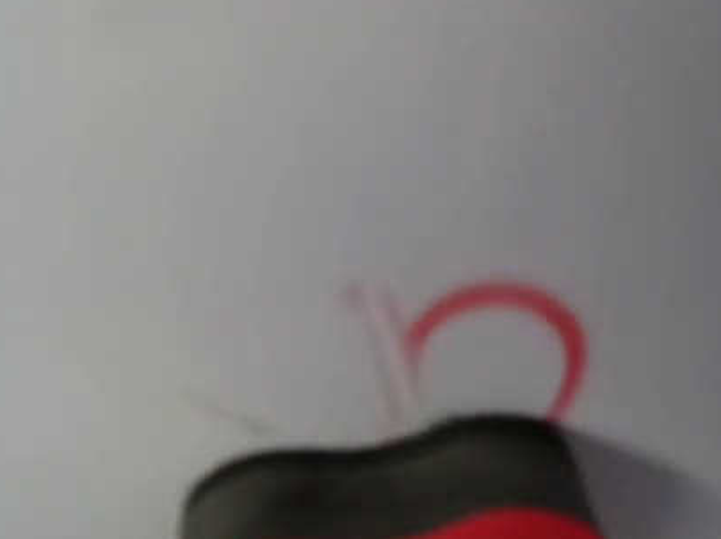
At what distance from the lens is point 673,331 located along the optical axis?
8.2 centimetres

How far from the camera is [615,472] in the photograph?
0.087 m

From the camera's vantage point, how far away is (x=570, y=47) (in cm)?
6.9

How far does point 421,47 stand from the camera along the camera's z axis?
0.068 metres

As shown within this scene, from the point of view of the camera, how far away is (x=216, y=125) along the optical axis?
7.1 cm

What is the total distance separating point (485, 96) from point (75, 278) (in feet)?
0.122

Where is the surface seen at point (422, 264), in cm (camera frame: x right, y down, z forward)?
(0.5, 0.0, 7.7)

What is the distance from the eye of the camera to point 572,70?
0.070 metres

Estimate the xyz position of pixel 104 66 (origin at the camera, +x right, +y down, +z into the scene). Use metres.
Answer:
(-0.020, -0.016, 0.068)

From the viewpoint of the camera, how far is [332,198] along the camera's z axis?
0.074m

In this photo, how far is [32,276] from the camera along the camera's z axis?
75 millimetres

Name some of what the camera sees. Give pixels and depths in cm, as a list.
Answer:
- faint red curl (497, 294): 7.9 cm
